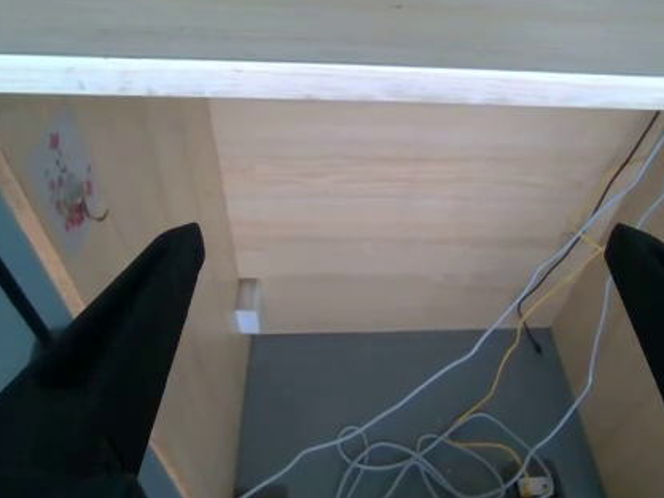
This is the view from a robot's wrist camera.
What's farther from the viewpoint: the spot at pixel (357, 282) or the spot at pixel (554, 34)?
The spot at pixel (357, 282) is farther.
What's the straight distance from the spot at pixel (481, 124) over to the spot at pixel (378, 140)?
Best guess: 173mm.
From the spot at pixel (357, 282), how far is the spot at pixel (284, 268)?
About 162mm apart.
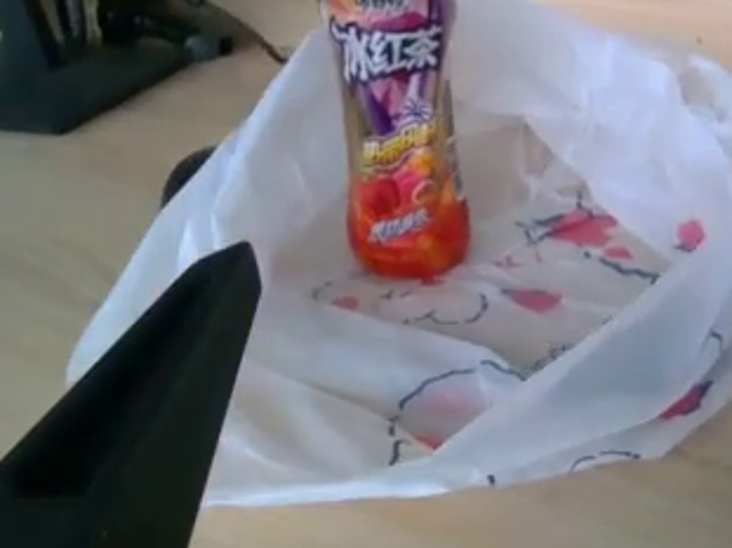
What's farther from the viewpoint: the spot at pixel (660, 323) or the spot at pixel (60, 431)?
The spot at pixel (660, 323) is farther.
What's the straight distance from the spot at pixel (460, 292) over to the spot at pixel (293, 69)?
Best guess: 139mm.
From the spot at pixel (60, 431), how far is the spot at pixel (660, 323)?
About 257mm apart.
